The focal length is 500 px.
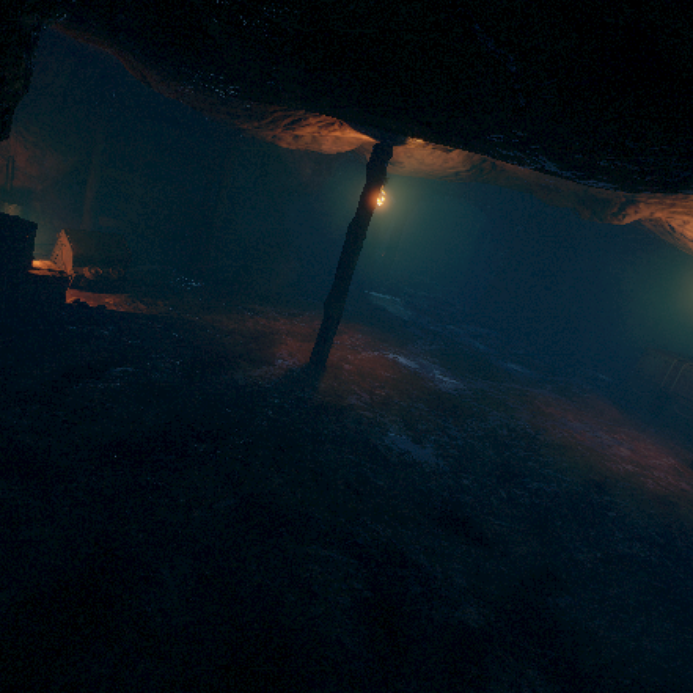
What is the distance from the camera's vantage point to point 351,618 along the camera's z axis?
488 centimetres

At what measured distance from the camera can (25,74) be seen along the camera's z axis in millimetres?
3543

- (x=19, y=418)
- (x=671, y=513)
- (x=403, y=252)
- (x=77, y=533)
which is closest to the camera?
(x=77, y=533)

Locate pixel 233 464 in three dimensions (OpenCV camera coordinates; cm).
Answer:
(-152, 156, 656)

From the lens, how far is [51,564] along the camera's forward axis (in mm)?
4288

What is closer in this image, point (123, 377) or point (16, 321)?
point (123, 377)

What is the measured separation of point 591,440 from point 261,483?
8.54 metres

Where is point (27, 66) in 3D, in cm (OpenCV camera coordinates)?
(-244, -214, 355)

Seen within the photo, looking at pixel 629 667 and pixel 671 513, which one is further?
pixel 671 513

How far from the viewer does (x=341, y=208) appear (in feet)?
59.4

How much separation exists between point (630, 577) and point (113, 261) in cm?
1143

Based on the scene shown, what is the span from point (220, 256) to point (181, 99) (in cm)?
707

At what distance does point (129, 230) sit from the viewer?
13801mm

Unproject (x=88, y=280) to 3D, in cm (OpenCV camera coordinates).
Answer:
(-607, -156, 1116)

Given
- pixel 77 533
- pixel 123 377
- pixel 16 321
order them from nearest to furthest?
pixel 77 533 < pixel 123 377 < pixel 16 321

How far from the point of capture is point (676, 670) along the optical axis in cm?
588

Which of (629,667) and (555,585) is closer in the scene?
(629,667)

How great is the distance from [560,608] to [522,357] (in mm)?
11961

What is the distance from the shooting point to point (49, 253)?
1256 cm

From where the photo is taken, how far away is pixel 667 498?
10273 mm

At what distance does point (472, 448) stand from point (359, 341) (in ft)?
16.4

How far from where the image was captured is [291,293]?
52.8 ft

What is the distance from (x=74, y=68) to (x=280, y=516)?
11941 millimetres
